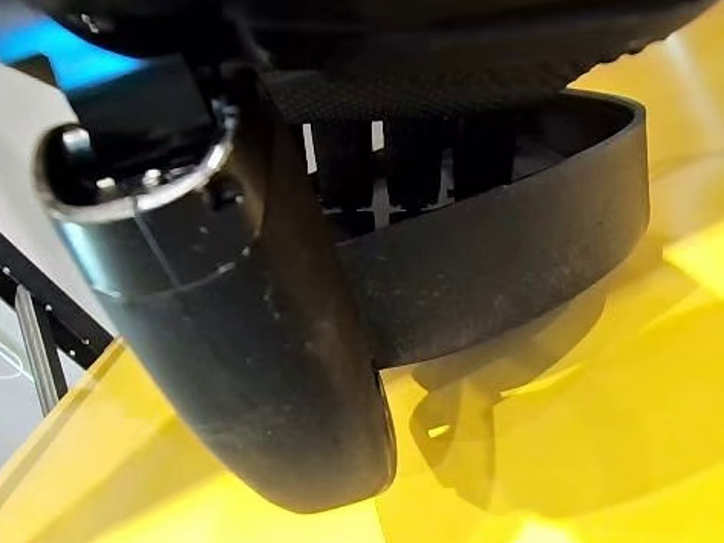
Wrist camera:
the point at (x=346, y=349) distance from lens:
0.074m.
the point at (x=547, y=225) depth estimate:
0.093m.
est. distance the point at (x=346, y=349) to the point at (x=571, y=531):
0.062m.
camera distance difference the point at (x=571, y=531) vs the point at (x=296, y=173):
0.025m.
